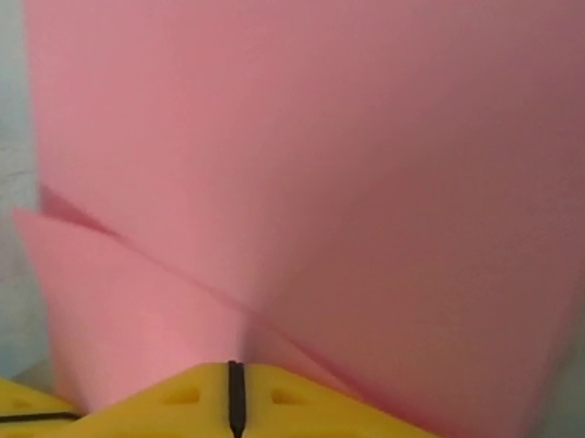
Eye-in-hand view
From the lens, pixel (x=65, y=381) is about 14.3 centimetres away.
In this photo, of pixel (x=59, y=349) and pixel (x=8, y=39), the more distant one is pixel (x=59, y=349).
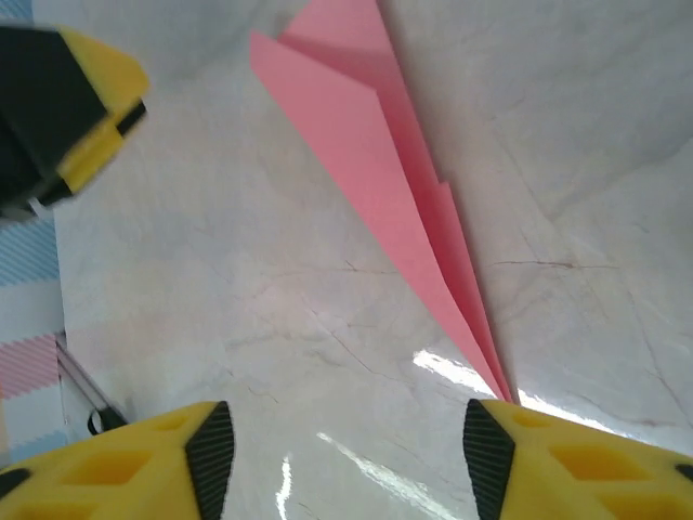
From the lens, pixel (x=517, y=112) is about 14.7 centimetres away.
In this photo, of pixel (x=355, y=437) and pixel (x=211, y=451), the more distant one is pixel (x=355, y=437).
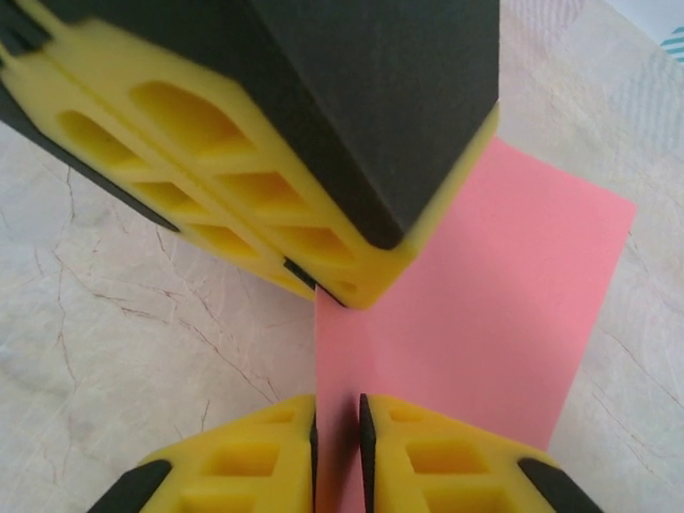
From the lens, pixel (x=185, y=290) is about 12.8 centimetres away.
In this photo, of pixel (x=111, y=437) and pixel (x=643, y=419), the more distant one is pixel (x=643, y=419).
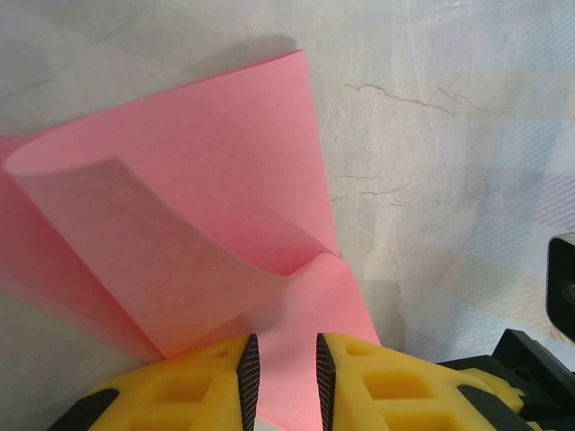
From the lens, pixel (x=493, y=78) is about 16.4 centimetres away.
